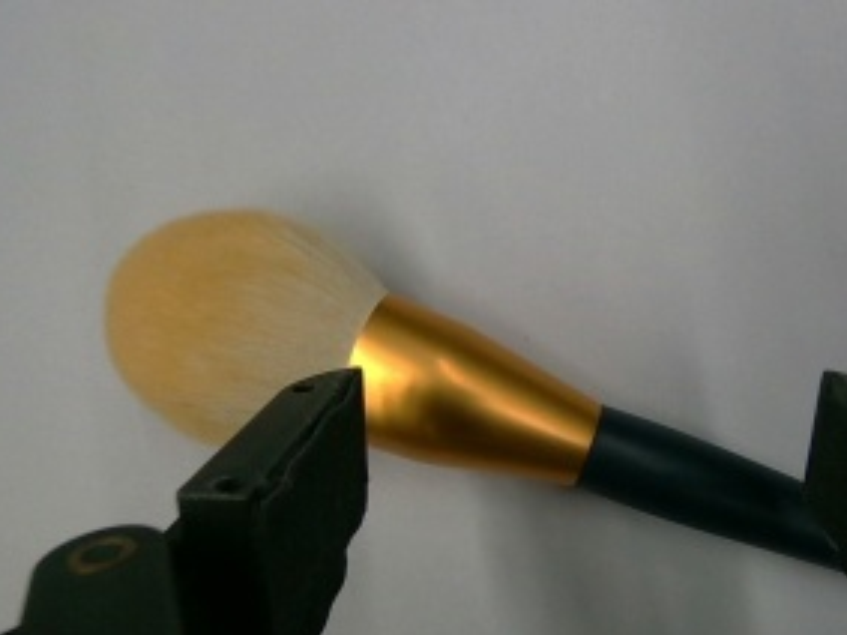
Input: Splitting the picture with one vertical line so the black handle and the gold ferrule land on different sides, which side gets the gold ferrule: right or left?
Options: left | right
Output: left
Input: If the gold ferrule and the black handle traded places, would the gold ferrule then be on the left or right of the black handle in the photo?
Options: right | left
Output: right
